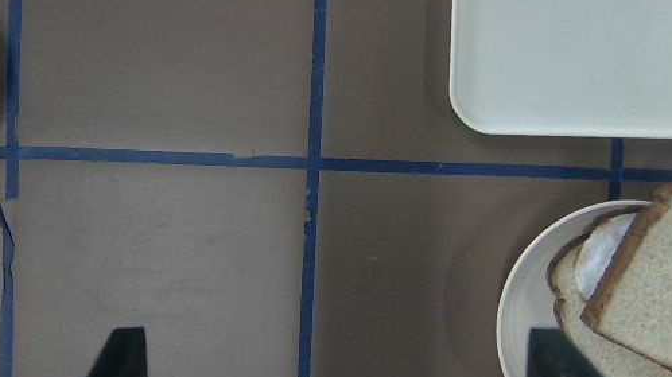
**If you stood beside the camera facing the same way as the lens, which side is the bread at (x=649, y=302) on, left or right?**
right

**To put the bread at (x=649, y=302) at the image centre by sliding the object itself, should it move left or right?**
left

